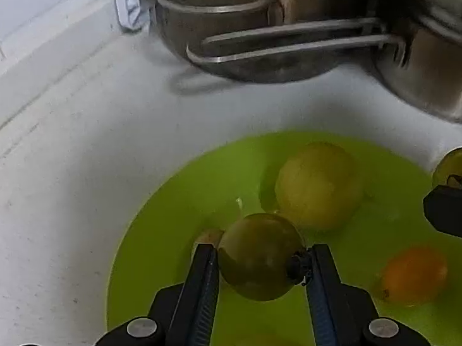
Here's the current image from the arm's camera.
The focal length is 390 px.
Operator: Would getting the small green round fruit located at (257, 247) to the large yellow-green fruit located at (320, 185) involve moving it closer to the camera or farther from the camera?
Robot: Farther.
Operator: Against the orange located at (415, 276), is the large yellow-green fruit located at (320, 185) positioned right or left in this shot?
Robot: Left.
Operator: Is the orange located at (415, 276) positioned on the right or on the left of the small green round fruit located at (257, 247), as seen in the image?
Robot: Right.
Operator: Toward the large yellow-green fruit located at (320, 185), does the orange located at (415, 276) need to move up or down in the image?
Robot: Up.
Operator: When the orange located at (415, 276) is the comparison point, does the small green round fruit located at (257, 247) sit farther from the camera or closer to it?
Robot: Closer.
